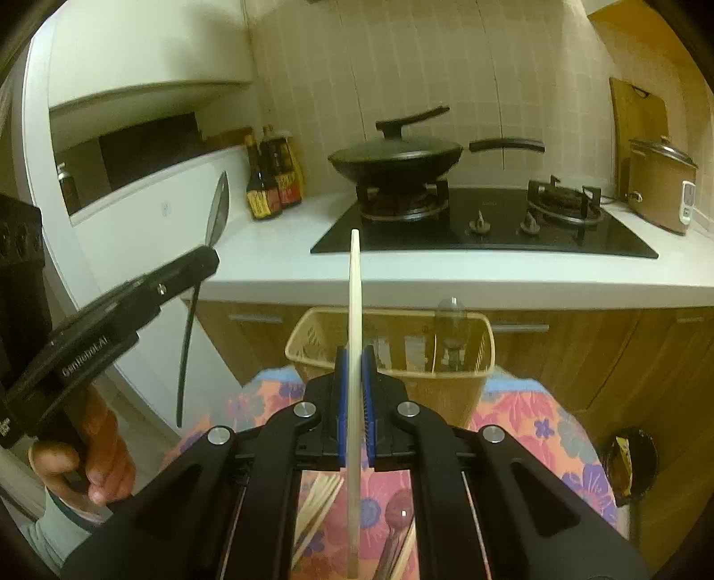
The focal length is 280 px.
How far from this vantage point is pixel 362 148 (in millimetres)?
549

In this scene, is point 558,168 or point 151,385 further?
point 558,168

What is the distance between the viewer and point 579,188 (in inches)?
26.19

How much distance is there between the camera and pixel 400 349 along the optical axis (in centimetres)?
28.6

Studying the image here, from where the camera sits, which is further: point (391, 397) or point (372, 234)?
point (372, 234)

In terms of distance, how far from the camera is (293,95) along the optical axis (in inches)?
30.13

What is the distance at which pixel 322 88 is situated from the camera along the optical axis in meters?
0.733

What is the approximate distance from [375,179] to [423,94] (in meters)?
0.439

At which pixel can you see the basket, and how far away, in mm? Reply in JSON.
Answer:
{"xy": [393, 344], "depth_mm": 286}

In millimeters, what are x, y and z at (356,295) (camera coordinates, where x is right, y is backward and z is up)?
(0, -149, -2)

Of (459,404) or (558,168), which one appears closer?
(459,404)

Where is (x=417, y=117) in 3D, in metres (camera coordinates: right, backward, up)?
(0.135, -0.502, 0.379)

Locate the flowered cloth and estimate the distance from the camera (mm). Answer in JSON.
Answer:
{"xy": [526, 414], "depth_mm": 275}

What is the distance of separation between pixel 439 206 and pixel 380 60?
54.5 centimetres

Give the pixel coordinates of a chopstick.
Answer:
[355,284]

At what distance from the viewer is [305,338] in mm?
282

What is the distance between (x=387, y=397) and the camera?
0.087 m

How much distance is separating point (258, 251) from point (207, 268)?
1.528 ft

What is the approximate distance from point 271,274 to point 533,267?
1.424 ft

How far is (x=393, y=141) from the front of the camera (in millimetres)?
534
